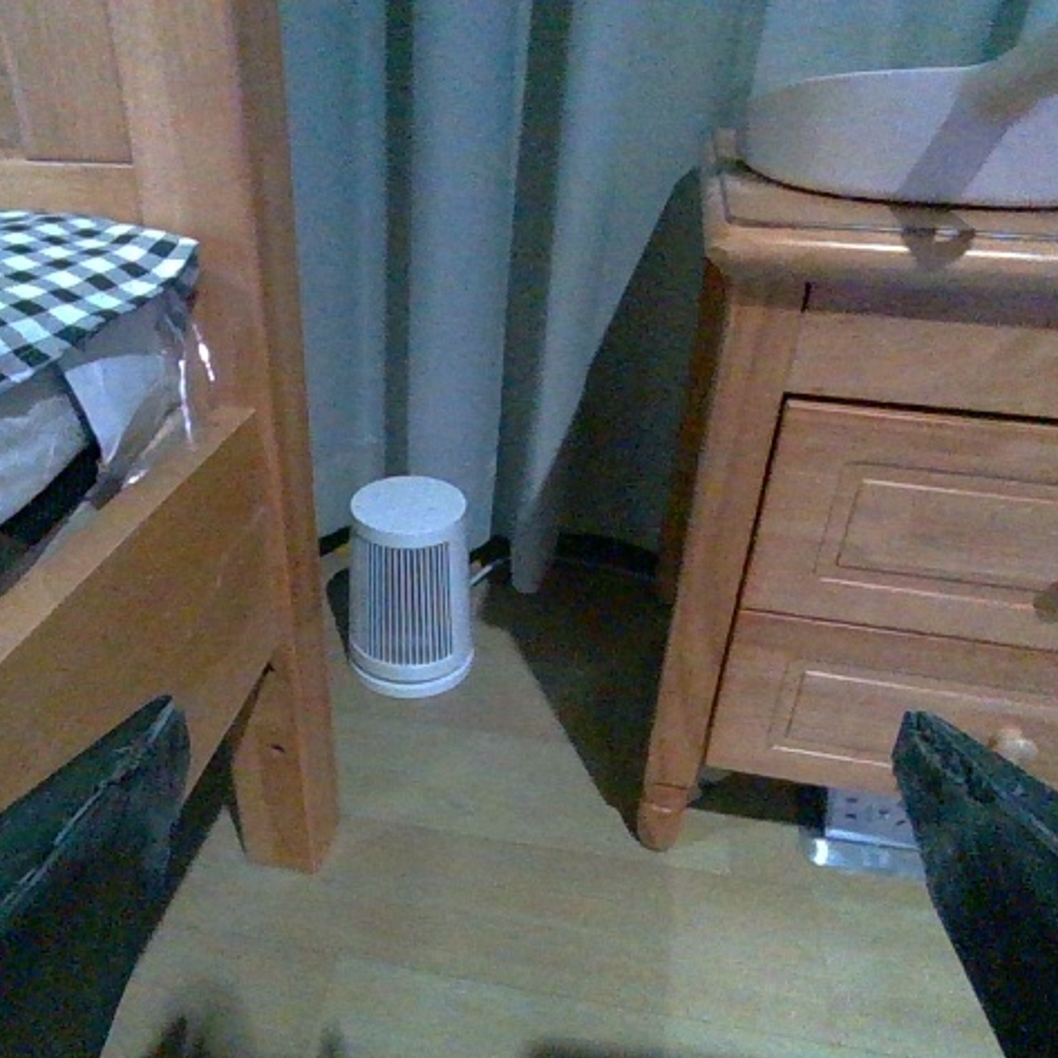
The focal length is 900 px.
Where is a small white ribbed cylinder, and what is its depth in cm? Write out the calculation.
Position in the image: (410, 582)
Endpoints: (350, 587), (470, 587)
Span in pixels = 470 - 350 = 120 px
Physical span ≈ 11.8 cm
Depth = focal length · physical span / span in pixels = 900 · 11.8 / 120 = 88.5 cm
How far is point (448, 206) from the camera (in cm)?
78.4
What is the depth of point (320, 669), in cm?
59.6
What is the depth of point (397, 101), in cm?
77.6
